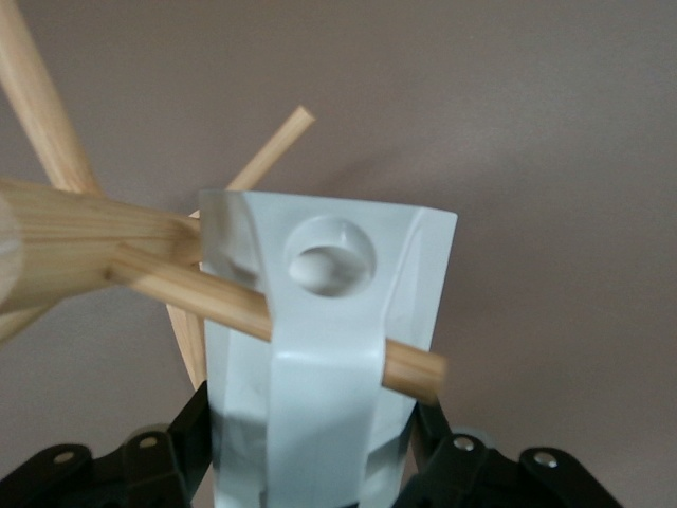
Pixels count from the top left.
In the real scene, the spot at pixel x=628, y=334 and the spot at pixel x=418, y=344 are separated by 380 millimeters, point to point.
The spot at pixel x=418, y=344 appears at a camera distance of 125 millimeters.
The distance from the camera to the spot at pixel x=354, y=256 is 108 millimeters.
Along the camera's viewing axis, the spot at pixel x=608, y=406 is 400 millimeters out.
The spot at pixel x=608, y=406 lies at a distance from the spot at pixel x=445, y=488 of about 406 millimeters.
